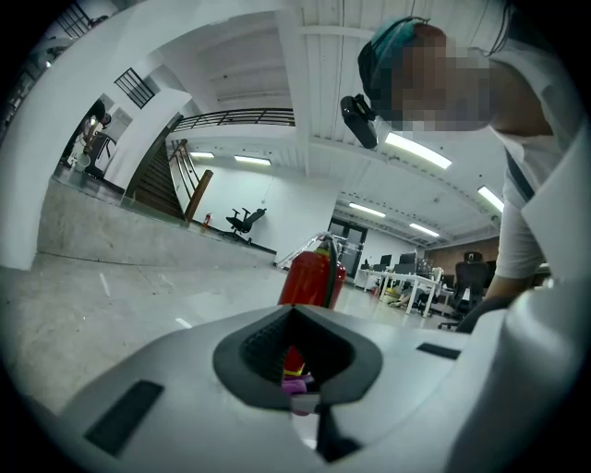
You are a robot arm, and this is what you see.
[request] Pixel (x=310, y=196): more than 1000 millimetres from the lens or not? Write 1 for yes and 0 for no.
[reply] 1
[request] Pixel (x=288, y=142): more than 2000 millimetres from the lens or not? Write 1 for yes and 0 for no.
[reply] 1
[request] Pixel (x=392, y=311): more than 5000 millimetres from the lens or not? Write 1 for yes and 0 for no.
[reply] 0
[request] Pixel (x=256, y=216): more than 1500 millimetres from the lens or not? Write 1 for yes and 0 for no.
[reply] 1
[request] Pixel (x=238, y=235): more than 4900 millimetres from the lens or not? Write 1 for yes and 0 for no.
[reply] 0
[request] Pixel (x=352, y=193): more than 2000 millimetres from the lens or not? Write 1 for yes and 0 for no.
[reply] 1
